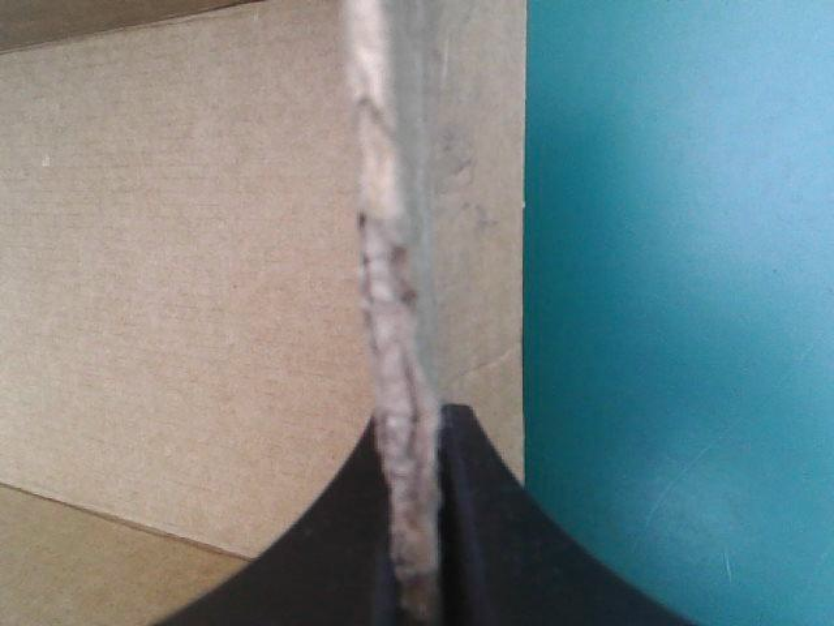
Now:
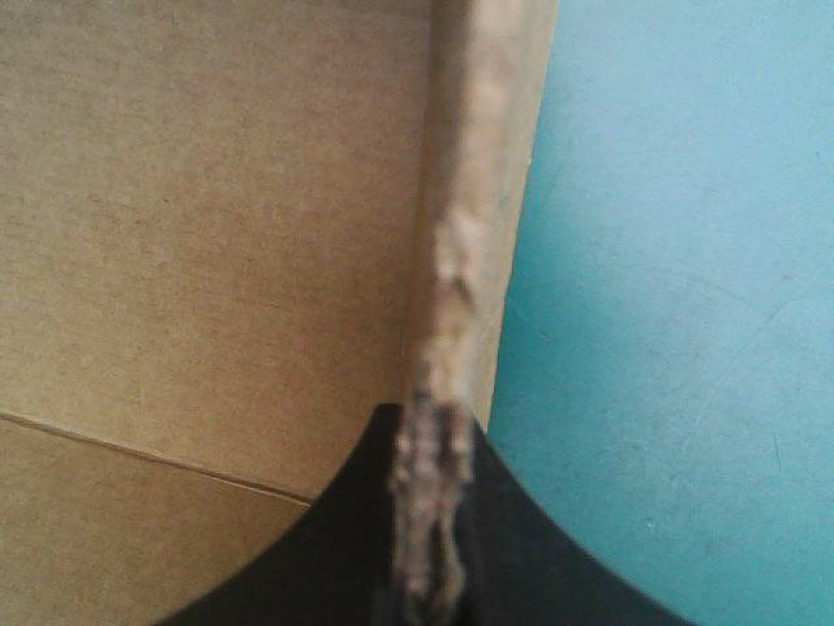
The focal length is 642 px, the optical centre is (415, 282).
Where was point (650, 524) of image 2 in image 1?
hidden
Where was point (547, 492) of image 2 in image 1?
hidden
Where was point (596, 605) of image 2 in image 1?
on the gripper
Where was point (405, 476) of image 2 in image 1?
on the gripper
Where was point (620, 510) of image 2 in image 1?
hidden
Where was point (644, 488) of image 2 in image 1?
hidden
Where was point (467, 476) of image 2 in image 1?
on the gripper
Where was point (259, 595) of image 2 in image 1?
on the gripper
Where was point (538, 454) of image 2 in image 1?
hidden
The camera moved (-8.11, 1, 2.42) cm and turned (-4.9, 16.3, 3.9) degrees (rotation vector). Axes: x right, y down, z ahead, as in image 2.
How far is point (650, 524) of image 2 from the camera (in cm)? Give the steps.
In image 1: hidden, so can't triangulate
Estimated depth: about 22.1 cm
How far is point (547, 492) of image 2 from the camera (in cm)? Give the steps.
In image 1: hidden, so can't triangulate
Estimated depth: about 22.6 cm
